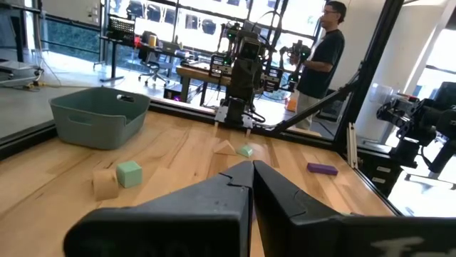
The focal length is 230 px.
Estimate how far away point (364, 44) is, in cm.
386.4
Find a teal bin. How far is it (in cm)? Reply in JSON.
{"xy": [89, 126], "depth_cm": 43.2}
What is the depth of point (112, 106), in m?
0.598
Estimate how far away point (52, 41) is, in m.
4.367
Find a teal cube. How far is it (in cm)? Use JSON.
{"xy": [129, 170], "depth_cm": 36.9}
